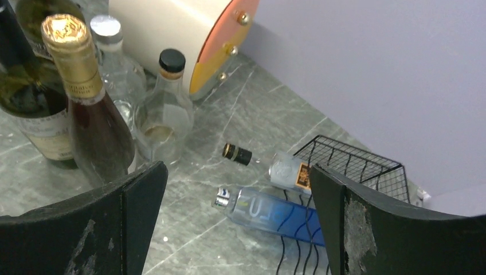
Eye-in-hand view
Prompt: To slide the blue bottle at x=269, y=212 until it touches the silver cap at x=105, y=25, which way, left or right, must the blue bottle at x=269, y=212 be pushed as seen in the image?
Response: Left.

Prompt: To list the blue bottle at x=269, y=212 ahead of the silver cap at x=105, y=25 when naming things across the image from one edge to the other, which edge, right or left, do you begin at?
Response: Right.

